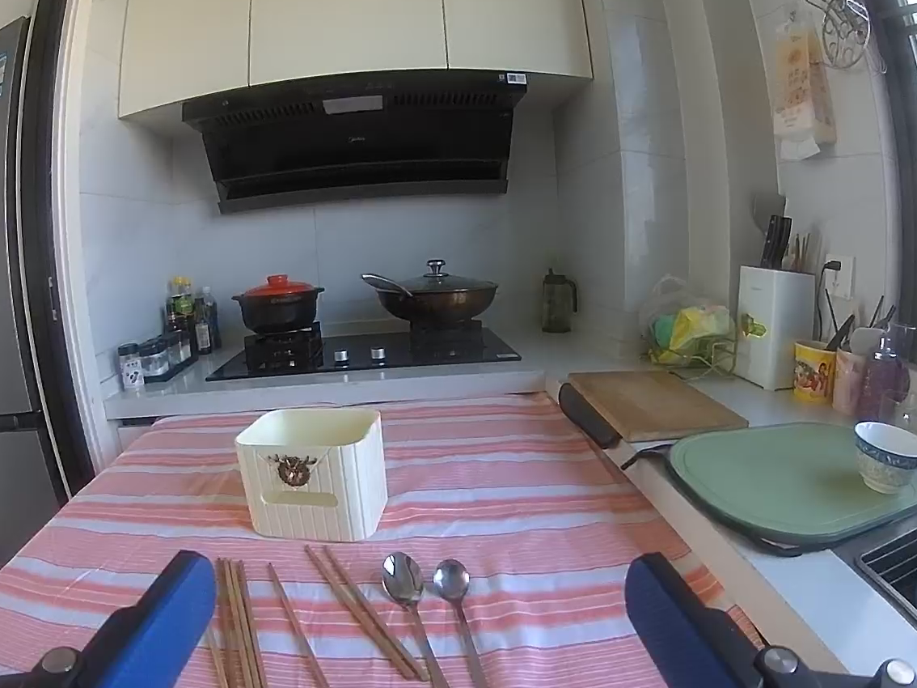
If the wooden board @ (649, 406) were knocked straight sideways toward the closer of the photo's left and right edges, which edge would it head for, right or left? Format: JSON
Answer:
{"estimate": "right"}
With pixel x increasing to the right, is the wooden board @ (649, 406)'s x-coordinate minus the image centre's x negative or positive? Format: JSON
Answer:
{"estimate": "positive"}
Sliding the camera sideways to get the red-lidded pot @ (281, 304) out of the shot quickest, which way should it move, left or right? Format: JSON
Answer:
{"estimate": "right"}
